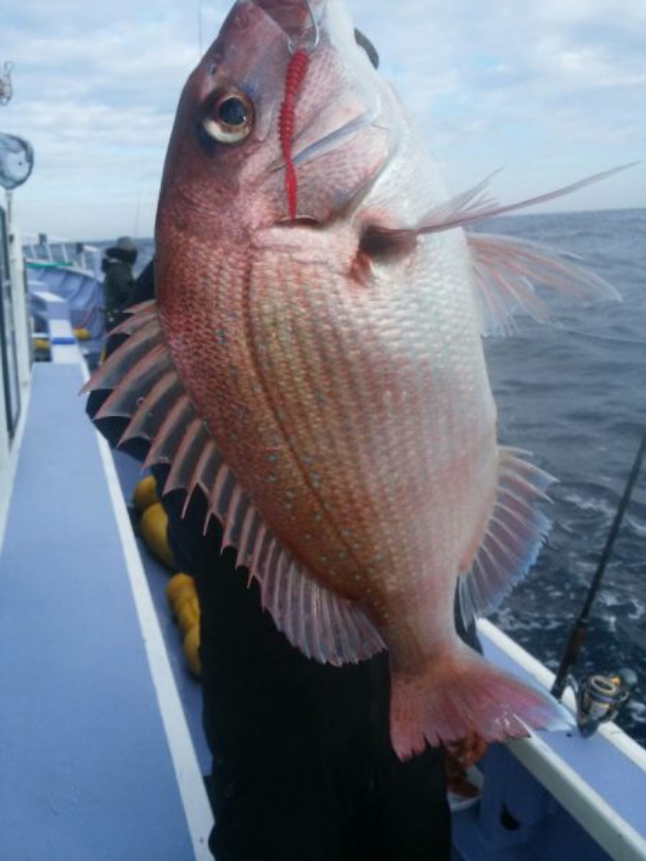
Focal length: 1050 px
Which of pixel [442, 392] and the fishing reel is at the greater distance from the camera?

The fishing reel is farther.

Pixel [363, 527] is how far from the camera, in cm?

I'd estimate 99.2 cm.

camera to pixel [201, 472] distance pls
Use cm.

It's roughly 99.4 cm from the lens.

